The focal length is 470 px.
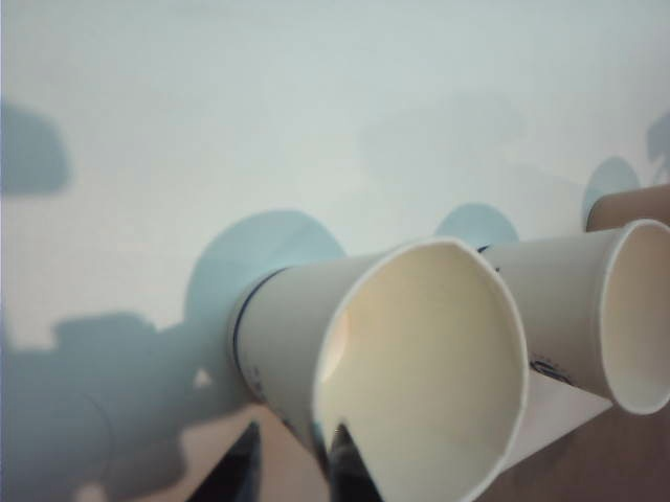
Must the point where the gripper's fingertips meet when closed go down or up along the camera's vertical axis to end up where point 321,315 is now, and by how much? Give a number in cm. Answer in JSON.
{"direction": "up", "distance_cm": 2.2}

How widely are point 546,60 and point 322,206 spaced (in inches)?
7.01

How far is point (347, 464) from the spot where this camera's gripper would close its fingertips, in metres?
0.015

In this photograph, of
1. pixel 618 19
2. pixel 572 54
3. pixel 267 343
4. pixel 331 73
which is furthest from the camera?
pixel 618 19

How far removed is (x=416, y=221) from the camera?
22.9cm

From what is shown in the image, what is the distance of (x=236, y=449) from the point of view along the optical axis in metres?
0.086

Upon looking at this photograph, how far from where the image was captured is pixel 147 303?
0.535 feet

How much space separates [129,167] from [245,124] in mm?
45

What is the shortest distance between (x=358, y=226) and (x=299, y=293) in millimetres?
78

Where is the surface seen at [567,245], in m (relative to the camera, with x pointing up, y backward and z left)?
(0.003, -0.191, -0.090)

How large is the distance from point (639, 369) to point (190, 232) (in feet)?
0.626

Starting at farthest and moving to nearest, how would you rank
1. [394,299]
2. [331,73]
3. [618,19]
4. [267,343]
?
[618,19]
[331,73]
[394,299]
[267,343]

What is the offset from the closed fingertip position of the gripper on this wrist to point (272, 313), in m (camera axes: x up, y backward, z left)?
(0.019, -0.051, 0.013)

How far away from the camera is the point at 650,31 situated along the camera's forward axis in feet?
1.140

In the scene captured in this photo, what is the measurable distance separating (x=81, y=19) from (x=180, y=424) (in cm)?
13.9

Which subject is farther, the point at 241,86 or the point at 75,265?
the point at 241,86

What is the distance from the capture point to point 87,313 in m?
0.153

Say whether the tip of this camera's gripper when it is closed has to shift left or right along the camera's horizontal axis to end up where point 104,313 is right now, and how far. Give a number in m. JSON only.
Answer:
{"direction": "left", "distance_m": 0.069}

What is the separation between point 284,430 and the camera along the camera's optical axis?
0.631 ft

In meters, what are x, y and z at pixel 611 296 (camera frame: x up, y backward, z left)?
(-0.020, -0.220, -0.123)

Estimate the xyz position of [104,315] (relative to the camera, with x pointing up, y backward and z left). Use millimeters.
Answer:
(-21, -156, 78)

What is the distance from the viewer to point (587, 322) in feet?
0.538

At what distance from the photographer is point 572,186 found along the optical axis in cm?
29.7

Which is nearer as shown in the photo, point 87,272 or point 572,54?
point 87,272

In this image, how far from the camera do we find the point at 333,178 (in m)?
0.203

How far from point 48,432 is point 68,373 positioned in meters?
0.019
